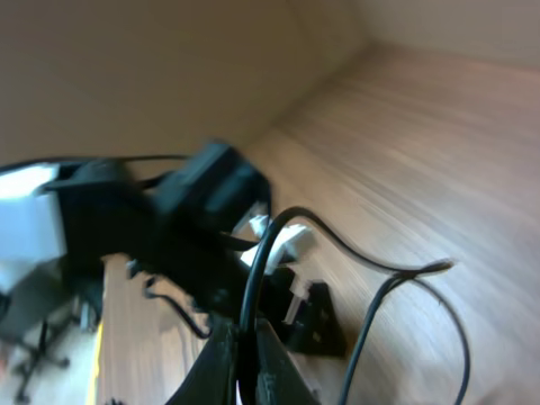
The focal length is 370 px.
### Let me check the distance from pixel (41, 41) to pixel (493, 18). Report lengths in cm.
About 68.6 centimeters apart.

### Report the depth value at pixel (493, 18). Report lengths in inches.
19.5 inches or so.

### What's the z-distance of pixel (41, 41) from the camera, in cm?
It's about 58.6 centimeters away.

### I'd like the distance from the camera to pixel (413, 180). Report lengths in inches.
Roughly 19.1 inches.

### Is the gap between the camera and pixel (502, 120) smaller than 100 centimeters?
Yes.

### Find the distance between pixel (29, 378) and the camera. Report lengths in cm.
I'd estimate 221.3 centimeters.

